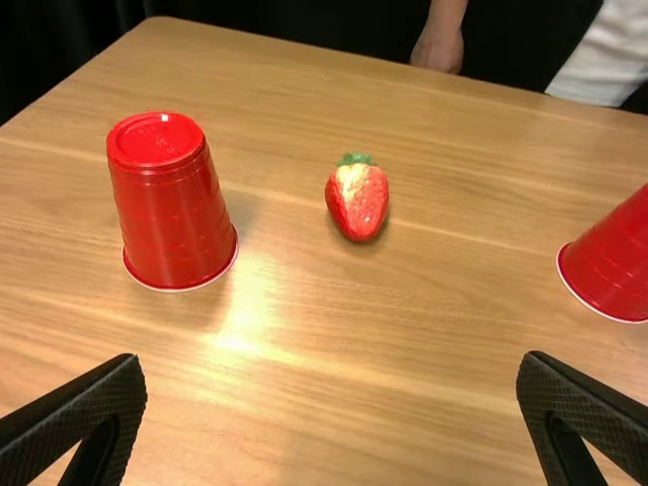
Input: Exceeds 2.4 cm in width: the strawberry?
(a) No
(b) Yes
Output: (b)
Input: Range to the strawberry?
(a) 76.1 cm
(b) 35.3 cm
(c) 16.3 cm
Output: (b)
